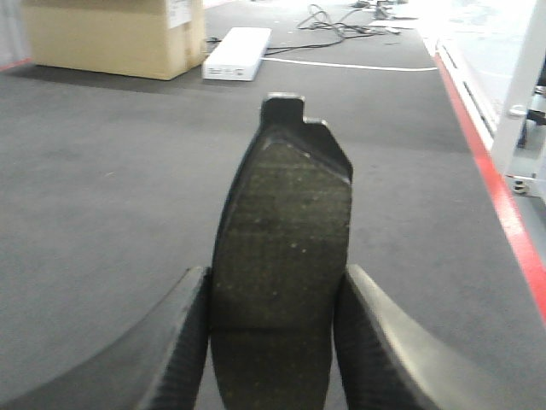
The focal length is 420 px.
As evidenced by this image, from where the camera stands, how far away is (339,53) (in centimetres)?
147.0

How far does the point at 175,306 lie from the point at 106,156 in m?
0.706

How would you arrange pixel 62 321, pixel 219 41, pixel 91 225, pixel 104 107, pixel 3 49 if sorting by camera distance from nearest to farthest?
1. pixel 62 321
2. pixel 91 225
3. pixel 104 107
4. pixel 3 49
5. pixel 219 41

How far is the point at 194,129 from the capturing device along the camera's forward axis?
86.0 cm

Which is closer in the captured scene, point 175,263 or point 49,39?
point 175,263

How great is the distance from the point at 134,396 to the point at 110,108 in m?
0.980

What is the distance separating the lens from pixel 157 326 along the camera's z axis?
8.4 centimetres

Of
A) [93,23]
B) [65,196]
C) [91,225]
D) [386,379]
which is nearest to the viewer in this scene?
[386,379]

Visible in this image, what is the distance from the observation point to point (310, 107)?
0.988m

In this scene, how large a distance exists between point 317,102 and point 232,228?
93.4cm

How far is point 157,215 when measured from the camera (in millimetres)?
583

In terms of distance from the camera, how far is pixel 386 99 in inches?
41.40

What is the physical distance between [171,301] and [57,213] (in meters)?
0.561

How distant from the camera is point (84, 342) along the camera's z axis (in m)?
0.398

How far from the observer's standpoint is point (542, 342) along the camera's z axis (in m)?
0.406

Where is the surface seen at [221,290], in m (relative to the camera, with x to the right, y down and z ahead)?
(-0.015, 0.030, 0.126)

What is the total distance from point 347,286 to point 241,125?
803 millimetres

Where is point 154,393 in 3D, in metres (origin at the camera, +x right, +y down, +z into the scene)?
(-0.018, 0.031, 0.064)

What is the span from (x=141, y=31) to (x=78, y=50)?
8.54 inches

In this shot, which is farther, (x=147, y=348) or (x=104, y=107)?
(x=104, y=107)

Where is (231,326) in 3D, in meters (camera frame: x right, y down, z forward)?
(-0.013, 0.042, 0.132)

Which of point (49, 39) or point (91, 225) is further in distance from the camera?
point (49, 39)

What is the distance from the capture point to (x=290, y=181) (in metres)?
0.117
